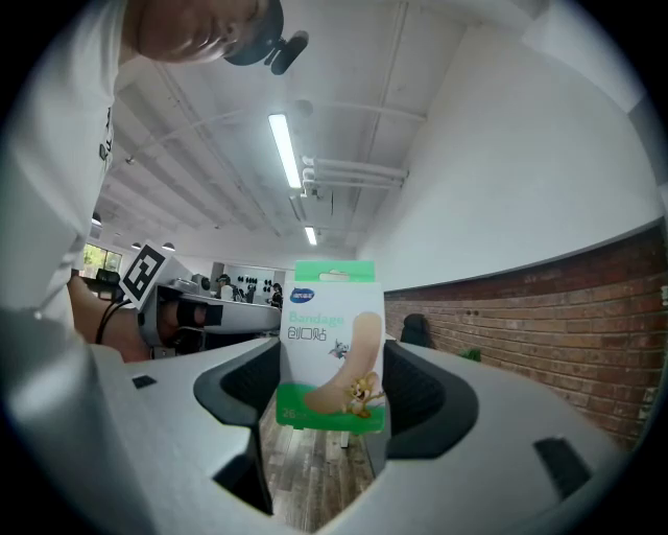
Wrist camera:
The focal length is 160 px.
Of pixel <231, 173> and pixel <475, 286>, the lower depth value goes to pixel <475, 286>.
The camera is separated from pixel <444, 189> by 1.09 m.
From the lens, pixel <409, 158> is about 1.71 m away.
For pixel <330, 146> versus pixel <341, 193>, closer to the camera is pixel <330, 146>.
